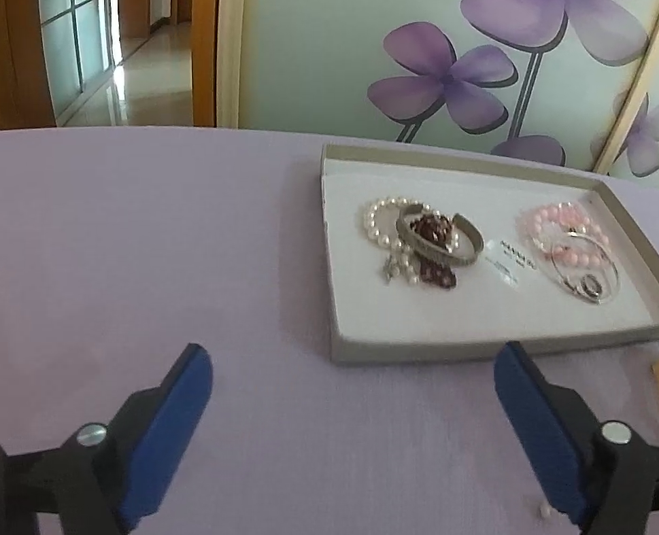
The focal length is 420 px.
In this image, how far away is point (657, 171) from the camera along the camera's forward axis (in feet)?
2.851

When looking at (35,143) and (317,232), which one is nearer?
(317,232)

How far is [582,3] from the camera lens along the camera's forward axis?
54.4 cm

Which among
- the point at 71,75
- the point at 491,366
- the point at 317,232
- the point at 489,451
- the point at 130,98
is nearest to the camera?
the point at 489,451

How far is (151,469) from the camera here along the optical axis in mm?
76

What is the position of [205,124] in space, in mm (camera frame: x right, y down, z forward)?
(-226, -253, 697)

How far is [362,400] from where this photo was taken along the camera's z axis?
213 millimetres

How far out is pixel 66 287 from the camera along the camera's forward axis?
235 mm

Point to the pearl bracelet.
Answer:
(381, 223)

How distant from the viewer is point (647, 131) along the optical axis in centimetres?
77.2

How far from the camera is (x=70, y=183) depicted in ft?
1.000

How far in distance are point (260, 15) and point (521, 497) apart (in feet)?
2.292

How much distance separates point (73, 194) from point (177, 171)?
9.3 centimetres

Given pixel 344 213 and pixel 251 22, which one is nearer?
pixel 344 213

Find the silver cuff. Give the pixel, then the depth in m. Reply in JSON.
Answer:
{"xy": [442, 237], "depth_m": 0.294}

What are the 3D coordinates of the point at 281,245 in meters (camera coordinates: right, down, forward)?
(-0.033, -0.015, 0.285)

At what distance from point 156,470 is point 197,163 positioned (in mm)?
305

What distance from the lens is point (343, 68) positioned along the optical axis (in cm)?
66.1

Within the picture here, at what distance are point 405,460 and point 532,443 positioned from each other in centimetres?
12.0
